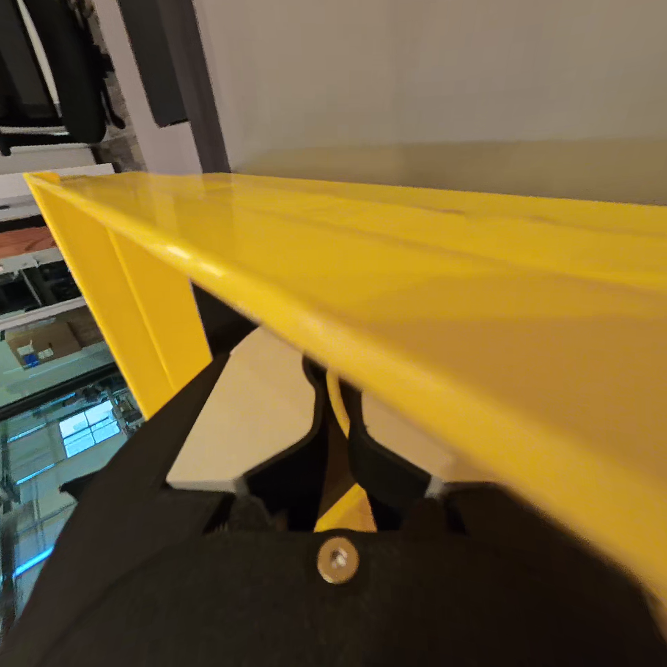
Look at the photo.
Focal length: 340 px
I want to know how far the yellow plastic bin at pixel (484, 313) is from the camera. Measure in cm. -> 3.9cm
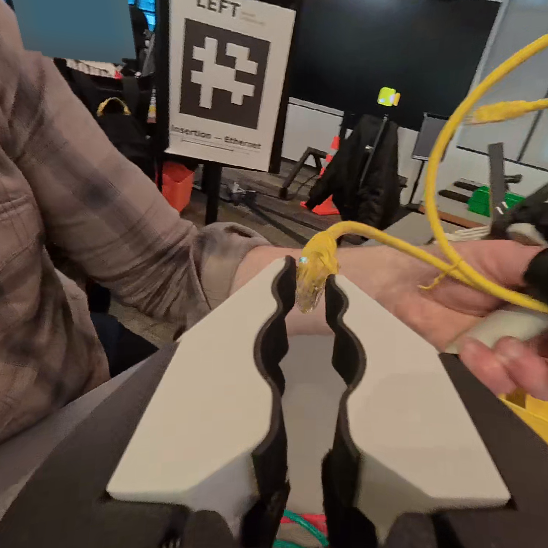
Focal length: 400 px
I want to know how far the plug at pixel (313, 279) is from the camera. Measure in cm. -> 14.3cm
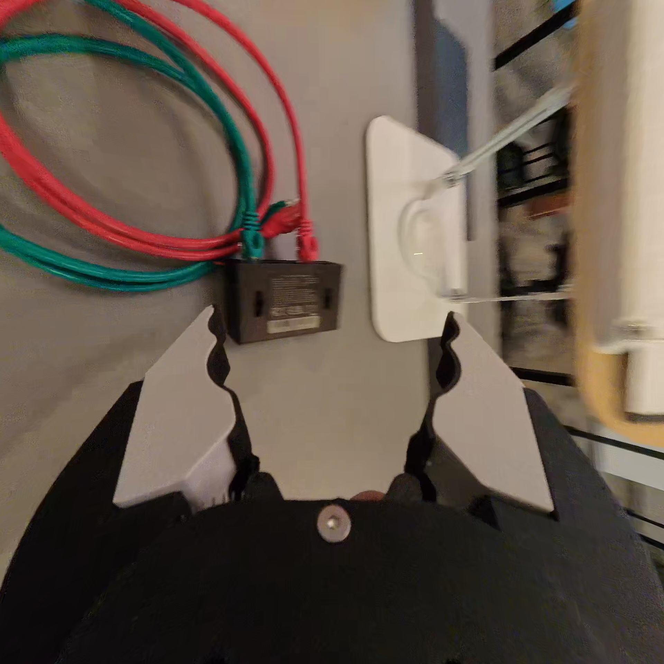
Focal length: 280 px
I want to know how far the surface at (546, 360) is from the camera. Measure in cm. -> 257.5cm
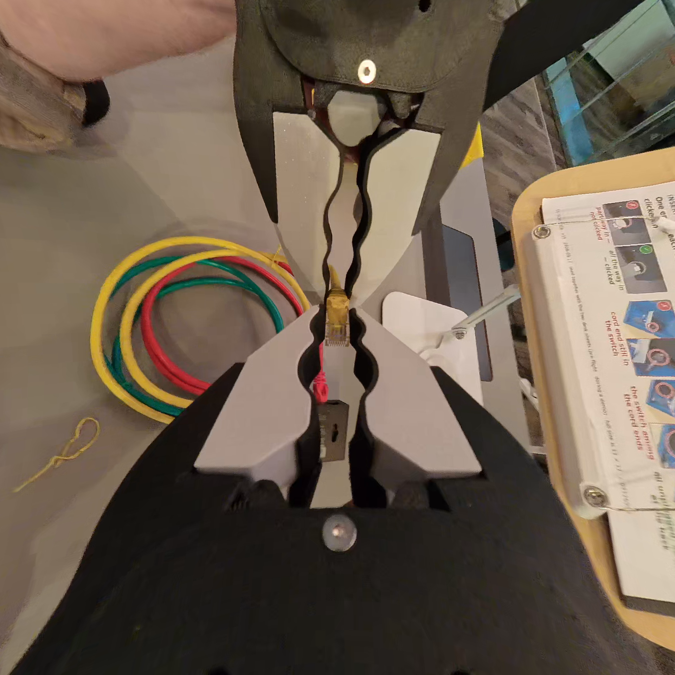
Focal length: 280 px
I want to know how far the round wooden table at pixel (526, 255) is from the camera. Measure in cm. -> 24.3cm
